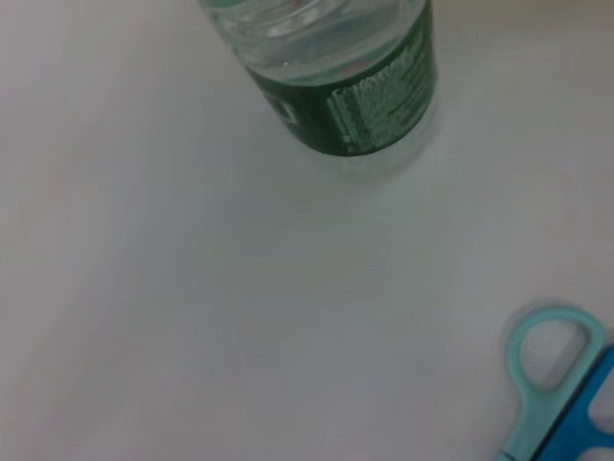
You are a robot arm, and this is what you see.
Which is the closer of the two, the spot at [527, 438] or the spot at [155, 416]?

spot at [527, 438]

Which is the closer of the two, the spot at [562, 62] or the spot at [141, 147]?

spot at [562, 62]

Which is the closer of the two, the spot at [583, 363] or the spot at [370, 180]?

spot at [583, 363]

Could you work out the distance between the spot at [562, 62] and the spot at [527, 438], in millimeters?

137

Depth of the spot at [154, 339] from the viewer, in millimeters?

235

